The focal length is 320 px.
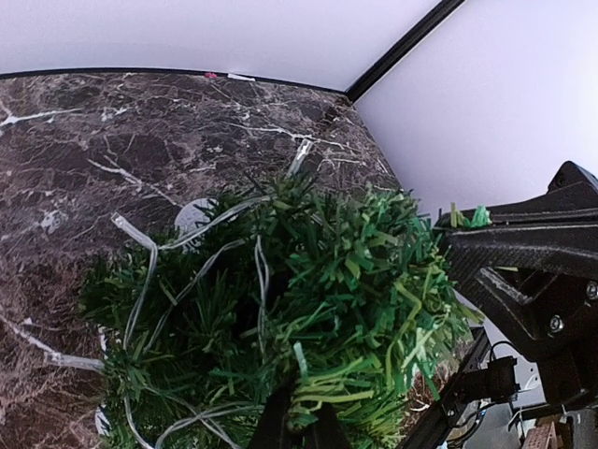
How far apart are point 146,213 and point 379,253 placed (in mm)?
335

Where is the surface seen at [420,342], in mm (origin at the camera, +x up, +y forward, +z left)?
(-32, 80, -36)

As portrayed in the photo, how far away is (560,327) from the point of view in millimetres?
88

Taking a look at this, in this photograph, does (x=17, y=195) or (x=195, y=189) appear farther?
(x=195, y=189)

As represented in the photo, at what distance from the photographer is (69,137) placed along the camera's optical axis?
1.090ft

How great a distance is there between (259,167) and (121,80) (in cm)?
26.3

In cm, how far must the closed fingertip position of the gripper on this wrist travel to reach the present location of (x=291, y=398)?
1.3

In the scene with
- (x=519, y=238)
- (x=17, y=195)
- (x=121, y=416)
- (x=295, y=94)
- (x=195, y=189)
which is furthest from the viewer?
(x=295, y=94)

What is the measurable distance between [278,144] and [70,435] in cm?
51.6

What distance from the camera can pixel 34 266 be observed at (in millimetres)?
254

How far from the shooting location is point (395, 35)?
67.7cm

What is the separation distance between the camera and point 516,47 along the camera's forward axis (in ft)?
1.689

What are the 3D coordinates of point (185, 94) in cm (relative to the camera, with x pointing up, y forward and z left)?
(21.5, 47.7, 17.3)

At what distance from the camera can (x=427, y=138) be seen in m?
0.737

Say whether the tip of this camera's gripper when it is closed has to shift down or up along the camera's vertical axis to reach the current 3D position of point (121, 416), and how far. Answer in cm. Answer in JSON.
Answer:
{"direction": "down", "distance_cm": 3.5}

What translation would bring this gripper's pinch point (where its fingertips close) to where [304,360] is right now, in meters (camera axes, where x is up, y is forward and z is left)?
(0.018, -0.012, -0.001)

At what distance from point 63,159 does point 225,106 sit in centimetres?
28.7

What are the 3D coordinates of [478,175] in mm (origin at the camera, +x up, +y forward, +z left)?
(117, 654, -438)

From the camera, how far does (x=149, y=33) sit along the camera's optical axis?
0.416 metres

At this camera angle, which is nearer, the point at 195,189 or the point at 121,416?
the point at 121,416

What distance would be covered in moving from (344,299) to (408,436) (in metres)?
0.494

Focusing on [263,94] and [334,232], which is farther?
[263,94]

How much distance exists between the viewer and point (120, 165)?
1.185 ft

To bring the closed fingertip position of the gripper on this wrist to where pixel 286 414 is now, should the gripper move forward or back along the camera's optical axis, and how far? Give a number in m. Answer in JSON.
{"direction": "back", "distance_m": 0.018}

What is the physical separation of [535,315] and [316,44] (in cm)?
67.5

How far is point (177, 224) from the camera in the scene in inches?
14.71

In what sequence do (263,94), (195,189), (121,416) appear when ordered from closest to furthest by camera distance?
(121,416), (195,189), (263,94)
